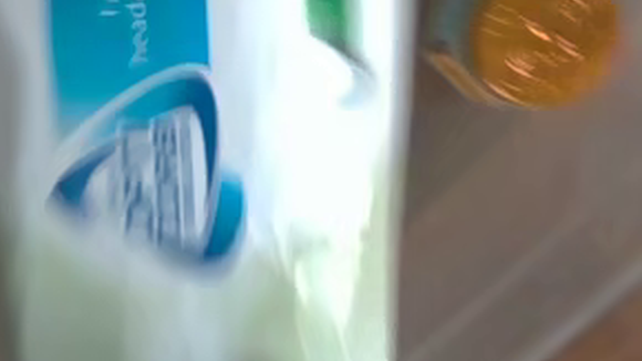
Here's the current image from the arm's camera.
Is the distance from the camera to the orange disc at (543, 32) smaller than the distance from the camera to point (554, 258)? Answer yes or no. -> yes
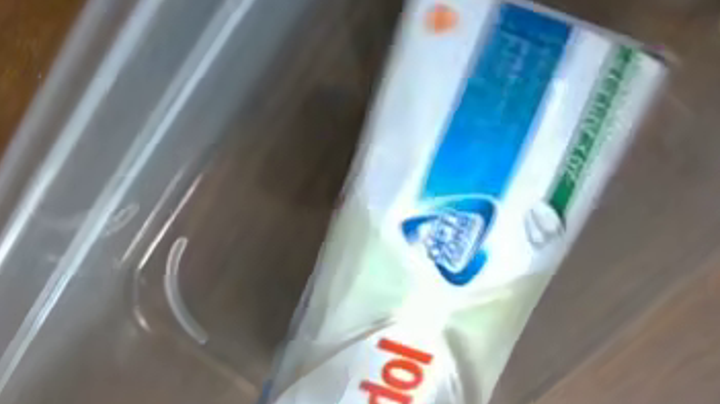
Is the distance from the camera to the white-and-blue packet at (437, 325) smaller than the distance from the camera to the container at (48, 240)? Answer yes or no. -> yes
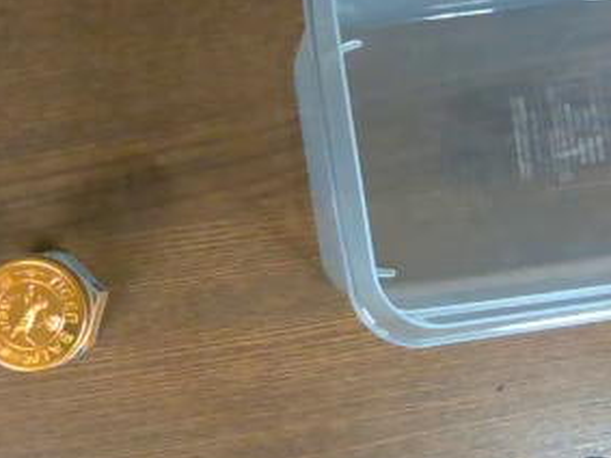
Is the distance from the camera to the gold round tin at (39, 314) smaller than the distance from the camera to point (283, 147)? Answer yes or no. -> yes
